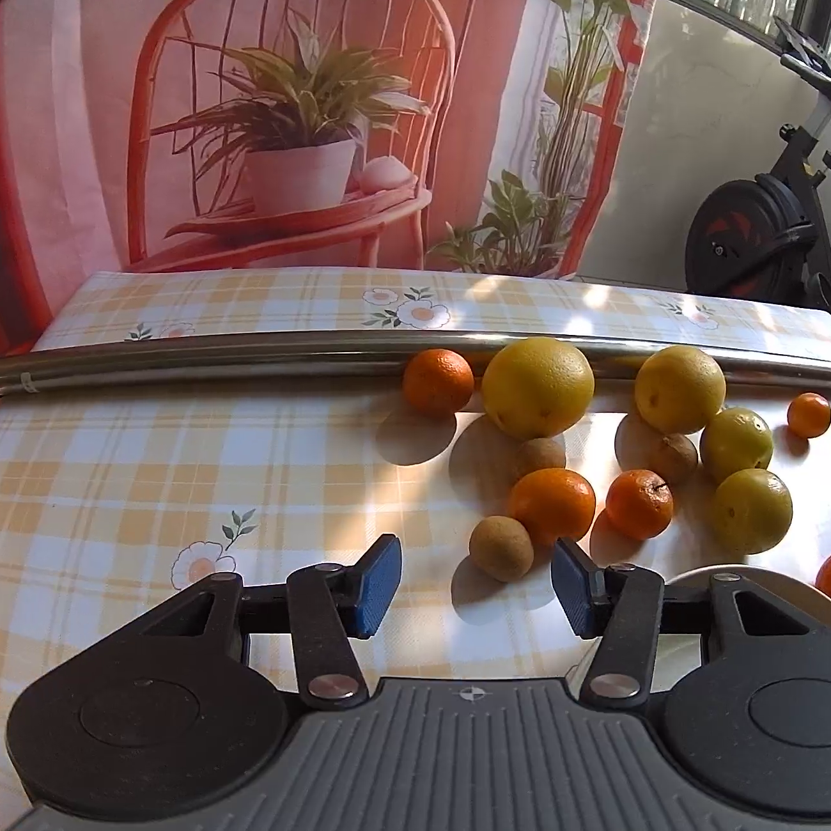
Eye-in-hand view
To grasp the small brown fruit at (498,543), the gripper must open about 2.9 centimetres.
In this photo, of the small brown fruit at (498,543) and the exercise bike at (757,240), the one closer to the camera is the small brown fruit.
